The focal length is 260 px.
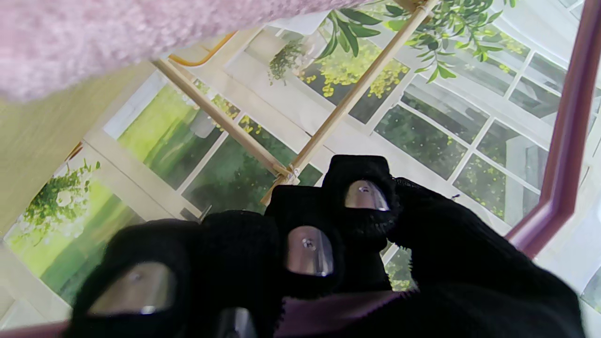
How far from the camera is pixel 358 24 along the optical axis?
57.2cm

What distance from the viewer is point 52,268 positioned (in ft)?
1.62

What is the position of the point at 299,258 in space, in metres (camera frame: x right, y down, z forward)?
(0.002, 0.022, 0.063)

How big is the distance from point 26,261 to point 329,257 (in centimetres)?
69.5

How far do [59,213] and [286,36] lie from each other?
59.3 centimetres

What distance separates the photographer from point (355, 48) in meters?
0.56

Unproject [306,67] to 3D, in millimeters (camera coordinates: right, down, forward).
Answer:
(35, -221, 552)

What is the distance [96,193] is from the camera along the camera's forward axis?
0.53 meters

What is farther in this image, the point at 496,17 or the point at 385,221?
the point at 496,17

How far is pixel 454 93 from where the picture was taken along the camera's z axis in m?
0.55

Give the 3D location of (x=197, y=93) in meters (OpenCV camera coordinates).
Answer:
(-0.115, -0.096, 0.318)

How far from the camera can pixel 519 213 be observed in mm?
478

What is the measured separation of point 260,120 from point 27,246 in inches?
20.52

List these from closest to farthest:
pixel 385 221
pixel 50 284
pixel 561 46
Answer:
pixel 385 221 → pixel 50 284 → pixel 561 46

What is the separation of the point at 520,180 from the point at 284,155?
0.47m

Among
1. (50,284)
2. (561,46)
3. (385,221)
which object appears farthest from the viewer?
(561,46)

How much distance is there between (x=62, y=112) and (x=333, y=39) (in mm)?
533

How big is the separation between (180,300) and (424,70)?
647 millimetres

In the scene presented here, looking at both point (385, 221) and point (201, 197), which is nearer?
point (385, 221)

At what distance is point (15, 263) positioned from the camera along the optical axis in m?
0.49

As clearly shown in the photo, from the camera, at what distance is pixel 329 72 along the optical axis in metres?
0.55

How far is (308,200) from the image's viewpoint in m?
0.08

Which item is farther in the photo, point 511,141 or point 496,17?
point 496,17
